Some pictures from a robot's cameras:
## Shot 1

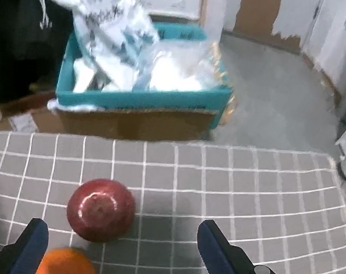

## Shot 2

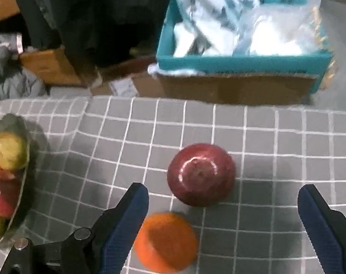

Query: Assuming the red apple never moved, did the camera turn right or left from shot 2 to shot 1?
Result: Right.
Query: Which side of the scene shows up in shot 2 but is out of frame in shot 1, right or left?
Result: Left.
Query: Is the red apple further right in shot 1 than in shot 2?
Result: No.
